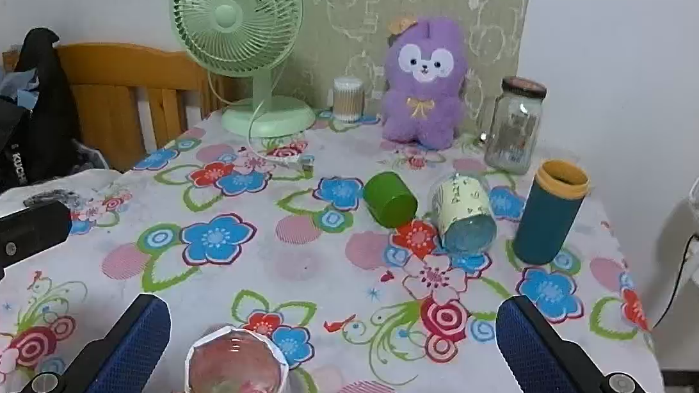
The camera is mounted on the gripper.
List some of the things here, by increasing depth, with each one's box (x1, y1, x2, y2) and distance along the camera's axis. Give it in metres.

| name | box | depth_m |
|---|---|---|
| teal tumbler | [513, 160, 588, 266] | 0.340 |
| green cup | [364, 171, 418, 229] | 0.424 |
| glass jar | [482, 77, 547, 174] | 0.546 |
| purple plush toy | [382, 17, 467, 150] | 0.599 |
| cotton swab container | [332, 77, 364, 122] | 0.696 |
| wooden chair | [57, 43, 232, 171] | 0.867 |

